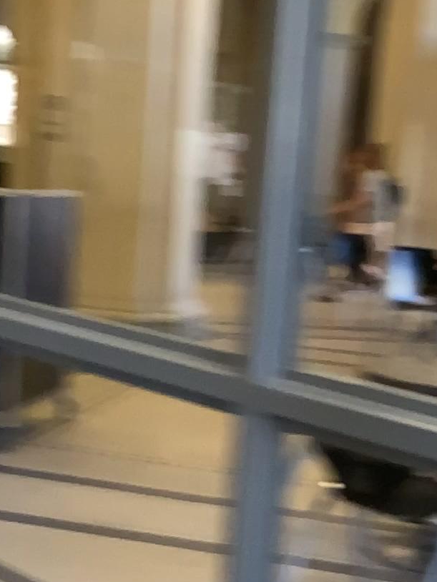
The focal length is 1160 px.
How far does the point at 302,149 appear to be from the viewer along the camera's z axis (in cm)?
138

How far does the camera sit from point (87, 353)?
168 centimetres

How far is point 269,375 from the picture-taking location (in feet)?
4.62

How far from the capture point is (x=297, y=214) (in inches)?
54.3

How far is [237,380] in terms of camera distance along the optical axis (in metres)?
1.45

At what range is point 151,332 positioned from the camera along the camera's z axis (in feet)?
5.43

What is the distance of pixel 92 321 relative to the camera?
5.54 feet
